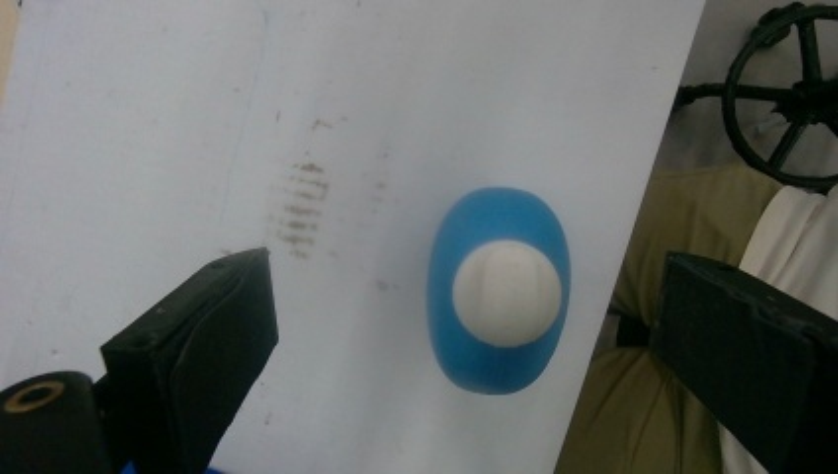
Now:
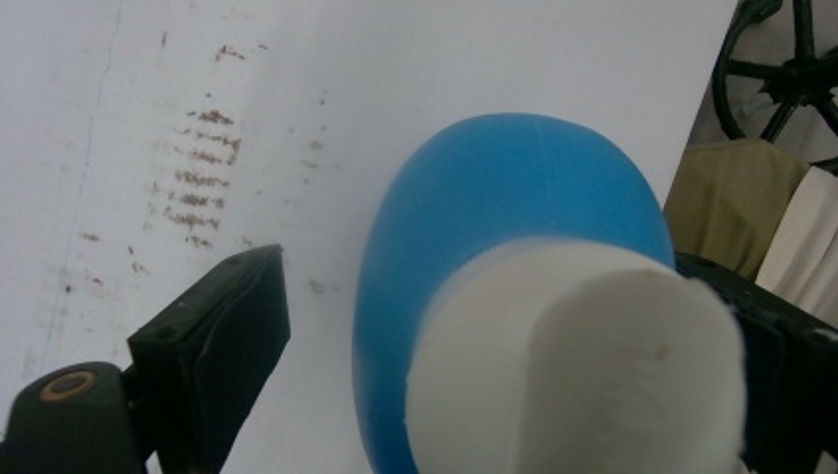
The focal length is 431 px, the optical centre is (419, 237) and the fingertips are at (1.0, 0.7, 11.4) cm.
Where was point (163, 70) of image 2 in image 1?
[277, 137]
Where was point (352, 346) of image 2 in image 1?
[429, 330]
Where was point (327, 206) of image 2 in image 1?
[389, 228]
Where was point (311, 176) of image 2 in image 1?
[378, 207]
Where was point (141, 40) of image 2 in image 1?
[263, 118]
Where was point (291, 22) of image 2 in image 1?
[363, 102]
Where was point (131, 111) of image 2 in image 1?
[255, 165]
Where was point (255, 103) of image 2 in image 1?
[339, 158]
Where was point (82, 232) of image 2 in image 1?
[220, 248]
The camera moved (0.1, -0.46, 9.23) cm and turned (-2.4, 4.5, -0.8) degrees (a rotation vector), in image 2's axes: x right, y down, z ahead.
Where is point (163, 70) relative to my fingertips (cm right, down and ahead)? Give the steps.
In image 1: (277, 137)
Lens distortion: small
Corrected for the turn = (277, 137) rotated by (2.4, -4.5, 0.8) degrees = (238, 112)
Disparity in x = 238 − 163 = 75 px
Pixels from centre = 238 − 419 = -181 px
Depth = (focal length × move right − pixels from centre × move ahead) ÷ disparity = (431 × 0.1 − (-181) × 9.23) ÷ 75 = (43.1 − (-1670.63)) ÷ 75 = 1713.73 ÷ 75 = 22.8 cm
Right of the camera ≈ -13.7 cm
Down from the camera ≈ -9.0 cm
Offset = (right, down, depth) − fingertips = (-13.7, -9.0, 22.8) − (1.0, 0.7, 11.4) = (-14.7, -9.7, 11.4) cm
Would closing now pinch that exact spot? no
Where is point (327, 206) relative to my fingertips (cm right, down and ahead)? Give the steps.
In image 1: (389, 228)
Lens distortion: small
Corrected for the turn = (389, 228) rotated by (2.4, -4.5, 0.8) degrees = (355, 209)
Disparity in x = 355 − 327 = 28 px
Pixels from centre = 355 − 419 = -64 px
Depth = (focal length × move right − pixels from centre × move ahead) ÷ disparity = (431 × 0.1 − (-64) × 9.23) ÷ 28 = (43.1 − (-590.72)) ÷ 28 = 633.82 ÷ 28 = 22.6 cm
Right of the camera = (x − centre x) × depth ÷ focal length = (327 − 419) × 22.6 ÷ 431 = -4.8 cm
Down from the camera = (y − centre y) × depth ÷ focal length = (206 − 237) × 22.6 ÷ 431 = -1.6 cm
Offset = (right, down, depth) − fingertips = (-4.8, -1.6, 22.6) − (1.0, 0.7, 11.4) = (-5.8, -2.3, 11.2) cm
Would closing now pinch that exact spot? no
